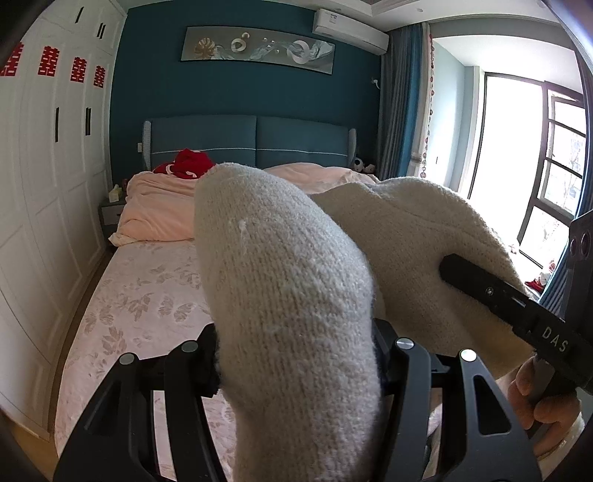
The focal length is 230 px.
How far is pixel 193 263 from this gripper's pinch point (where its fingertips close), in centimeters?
82.3

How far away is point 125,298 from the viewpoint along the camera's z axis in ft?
1.917

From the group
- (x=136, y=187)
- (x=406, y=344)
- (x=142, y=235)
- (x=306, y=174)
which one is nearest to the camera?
(x=406, y=344)

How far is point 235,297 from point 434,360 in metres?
0.084

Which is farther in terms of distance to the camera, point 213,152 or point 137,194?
point 213,152

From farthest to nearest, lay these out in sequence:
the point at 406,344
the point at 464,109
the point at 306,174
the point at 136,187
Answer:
1. the point at 464,109
2. the point at 306,174
3. the point at 136,187
4. the point at 406,344

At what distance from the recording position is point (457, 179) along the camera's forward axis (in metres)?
2.264

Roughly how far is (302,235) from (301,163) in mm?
1720

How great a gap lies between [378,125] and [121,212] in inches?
109.80

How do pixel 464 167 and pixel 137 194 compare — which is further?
pixel 464 167

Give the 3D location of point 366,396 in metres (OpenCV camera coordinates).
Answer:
(0.024, 0.053, 0.064)

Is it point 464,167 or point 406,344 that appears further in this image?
point 464,167

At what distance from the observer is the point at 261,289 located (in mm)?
79

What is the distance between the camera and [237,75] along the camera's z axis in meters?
1.578

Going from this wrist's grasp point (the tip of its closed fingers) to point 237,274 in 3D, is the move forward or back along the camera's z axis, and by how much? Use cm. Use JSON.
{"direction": "back", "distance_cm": 4.6}

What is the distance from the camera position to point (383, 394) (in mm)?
66

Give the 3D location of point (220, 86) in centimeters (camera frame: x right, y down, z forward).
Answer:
(-67.7, -139.6, 156.5)

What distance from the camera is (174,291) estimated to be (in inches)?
26.50

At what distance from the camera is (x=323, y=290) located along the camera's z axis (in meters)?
0.080

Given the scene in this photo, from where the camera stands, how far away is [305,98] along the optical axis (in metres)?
1.909

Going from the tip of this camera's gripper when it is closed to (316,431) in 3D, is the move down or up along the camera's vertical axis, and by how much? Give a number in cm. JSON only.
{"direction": "down", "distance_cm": 2.6}

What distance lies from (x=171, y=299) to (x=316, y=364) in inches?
28.24

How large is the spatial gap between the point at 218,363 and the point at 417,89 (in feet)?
8.683

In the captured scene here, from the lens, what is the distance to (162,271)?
759mm

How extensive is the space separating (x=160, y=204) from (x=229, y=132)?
1038 mm

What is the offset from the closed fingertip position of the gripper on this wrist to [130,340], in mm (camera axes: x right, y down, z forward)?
(-452, 227, 322)

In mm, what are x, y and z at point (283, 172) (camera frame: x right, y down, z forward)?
(-95, -518, 1574)
